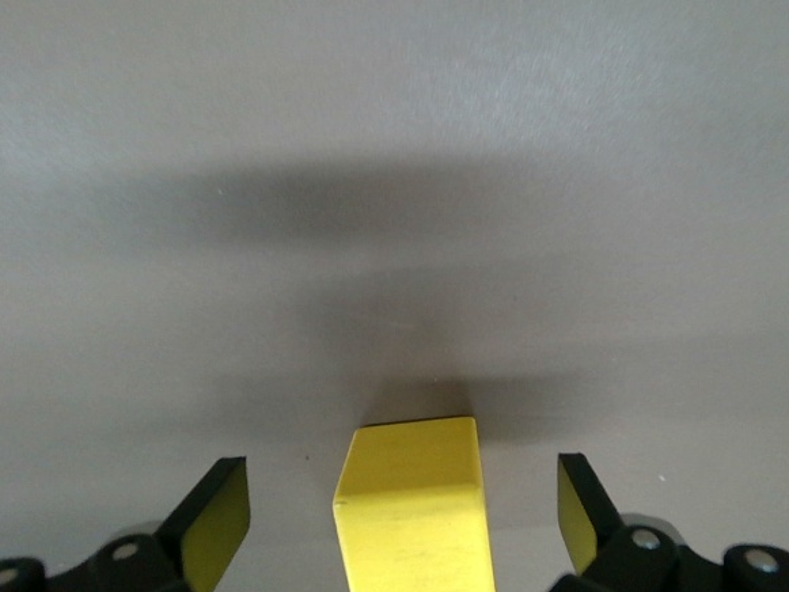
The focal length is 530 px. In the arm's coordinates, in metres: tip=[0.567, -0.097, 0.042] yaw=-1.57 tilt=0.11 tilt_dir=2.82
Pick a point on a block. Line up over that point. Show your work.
Block: pixel (414, 505)
Going straight down, the gripper lands at: (414, 392)
Error right in the picture ~ 0.003 m
Error up in the picture ~ -0.019 m
Picture right, in the arm's axes = (cos(yaw), sin(yaw)) = (cos(-1.57), sin(-1.57)) = (0.001, -1.000)
Picture up, in the arm's axes = (-sin(yaw), cos(yaw)) = (1.000, 0.001)
Move = error right * picture right + error up * picture up = 0.003 * (0.001, -1.000) + (-0.019) * (1.000, 0.001) = (-0.019, -0.003) m
Goal = tip + move = (0.567, -0.097) + (-0.019, -0.003) = (0.548, -0.100) m
Length of the move = sqrt((-0.019)**2 + (-0.003)**2) = 0.019 m
Already lined up (within 0.02 m)? 0.019 < 0.02, so yes
